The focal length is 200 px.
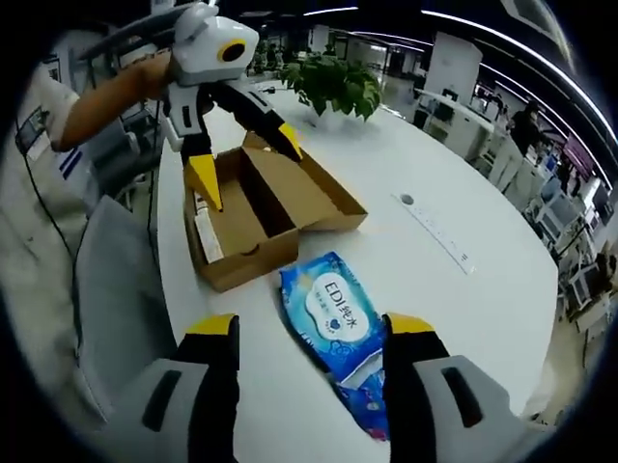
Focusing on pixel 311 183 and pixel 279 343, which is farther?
pixel 311 183

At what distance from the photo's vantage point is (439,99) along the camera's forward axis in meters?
2.244

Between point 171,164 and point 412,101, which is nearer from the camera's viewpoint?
point 171,164

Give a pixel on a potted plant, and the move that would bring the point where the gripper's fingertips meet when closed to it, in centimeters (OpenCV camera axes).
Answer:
[333,83], offset (6.7, -53.4, 42.0)

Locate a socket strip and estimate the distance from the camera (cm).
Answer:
(435, 231), 42.6 cm

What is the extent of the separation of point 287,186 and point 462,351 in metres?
0.473

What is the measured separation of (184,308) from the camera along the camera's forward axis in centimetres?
28.5

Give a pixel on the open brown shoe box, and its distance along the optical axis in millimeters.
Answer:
[261, 207], 427 millimeters

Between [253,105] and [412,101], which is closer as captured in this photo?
[253,105]

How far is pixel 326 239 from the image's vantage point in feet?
1.303

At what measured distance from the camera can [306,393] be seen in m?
0.221

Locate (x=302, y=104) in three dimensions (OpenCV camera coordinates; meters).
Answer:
(-0.038, -0.659, 0.944)

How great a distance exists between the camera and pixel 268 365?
0.805 feet

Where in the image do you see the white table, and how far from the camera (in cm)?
(435,290), 33.0 cm

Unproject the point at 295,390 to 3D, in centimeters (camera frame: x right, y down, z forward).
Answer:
(-2.0, 23.3, 22.3)

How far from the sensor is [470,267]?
1.192 ft

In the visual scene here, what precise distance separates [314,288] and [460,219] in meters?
0.467

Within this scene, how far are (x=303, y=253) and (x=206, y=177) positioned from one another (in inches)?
10.22

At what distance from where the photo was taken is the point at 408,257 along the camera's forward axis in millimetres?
379

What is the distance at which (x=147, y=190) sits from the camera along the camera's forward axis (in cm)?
156.8

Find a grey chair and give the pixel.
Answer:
(116, 290)

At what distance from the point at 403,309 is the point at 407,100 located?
4.913 metres
